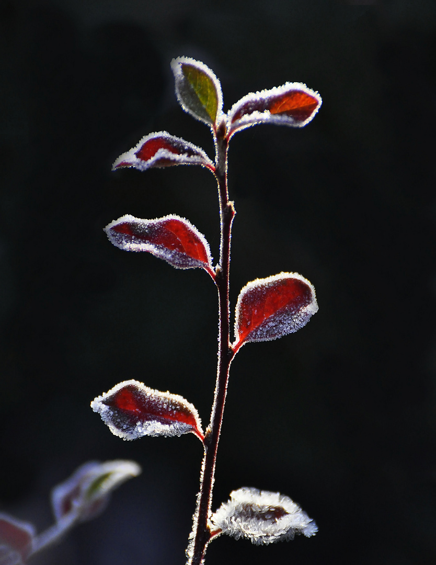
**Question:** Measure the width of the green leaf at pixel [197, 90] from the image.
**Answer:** roughly 0.9 cm

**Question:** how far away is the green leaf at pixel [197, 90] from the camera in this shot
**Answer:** roughly 10.9 cm

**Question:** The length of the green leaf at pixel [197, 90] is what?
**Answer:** roughly 1.5 cm

